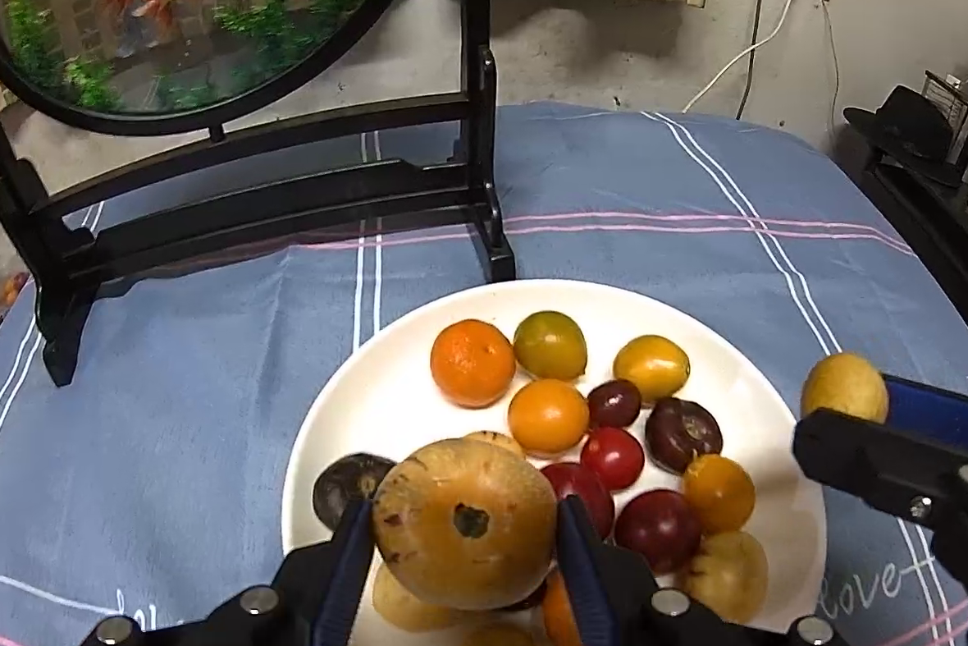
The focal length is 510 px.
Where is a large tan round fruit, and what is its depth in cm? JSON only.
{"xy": [464, 513], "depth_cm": 11.2}
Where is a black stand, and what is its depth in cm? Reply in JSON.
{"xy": [68, 261], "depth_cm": 30.1}
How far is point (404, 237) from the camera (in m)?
0.367
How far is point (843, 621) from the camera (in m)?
0.182
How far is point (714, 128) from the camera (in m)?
0.449
